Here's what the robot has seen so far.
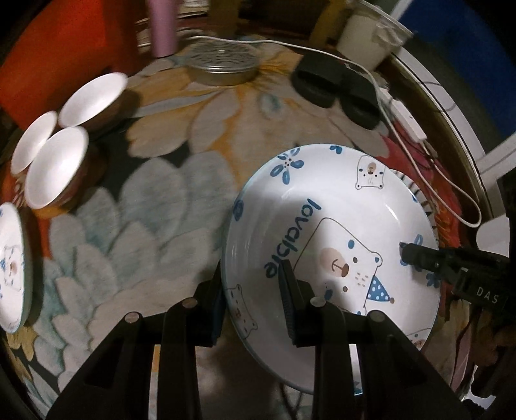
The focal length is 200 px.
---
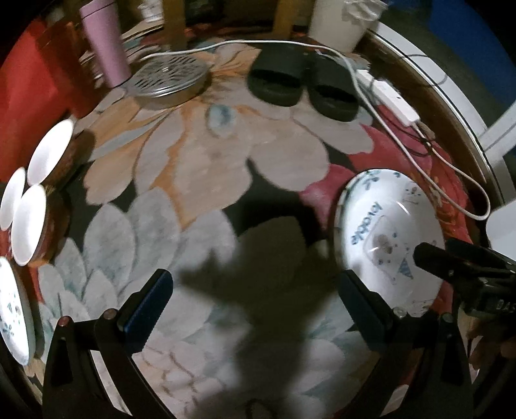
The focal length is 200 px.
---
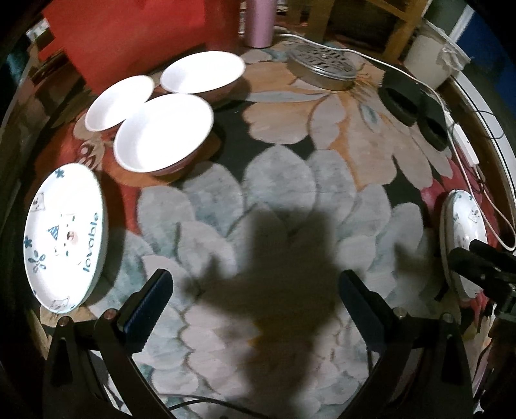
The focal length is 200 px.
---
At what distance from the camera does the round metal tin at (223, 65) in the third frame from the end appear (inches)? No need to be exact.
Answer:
10 inches
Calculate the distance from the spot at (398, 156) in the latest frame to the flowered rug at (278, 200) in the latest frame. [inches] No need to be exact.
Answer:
9 inches
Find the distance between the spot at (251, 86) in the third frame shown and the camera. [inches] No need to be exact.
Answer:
10 inches
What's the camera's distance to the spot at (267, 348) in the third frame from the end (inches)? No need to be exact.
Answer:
4 inches
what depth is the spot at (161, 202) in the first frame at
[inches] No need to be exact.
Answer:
8 inches
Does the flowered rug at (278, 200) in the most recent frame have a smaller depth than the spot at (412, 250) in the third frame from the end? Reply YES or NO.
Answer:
NO
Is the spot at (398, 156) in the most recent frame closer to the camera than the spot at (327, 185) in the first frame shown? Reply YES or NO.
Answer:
NO
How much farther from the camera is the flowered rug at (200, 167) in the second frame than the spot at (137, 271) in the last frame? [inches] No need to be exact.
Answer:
2 inches
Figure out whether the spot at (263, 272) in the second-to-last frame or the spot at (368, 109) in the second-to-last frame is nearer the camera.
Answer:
the spot at (263, 272) in the second-to-last frame
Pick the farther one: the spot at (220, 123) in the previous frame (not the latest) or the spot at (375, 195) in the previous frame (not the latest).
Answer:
the spot at (220, 123) in the previous frame (not the latest)
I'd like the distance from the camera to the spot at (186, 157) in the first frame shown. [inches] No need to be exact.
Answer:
9 inches
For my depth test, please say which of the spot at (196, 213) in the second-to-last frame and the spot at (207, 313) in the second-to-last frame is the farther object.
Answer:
the spot at (196, 213) in the second-to-last frame
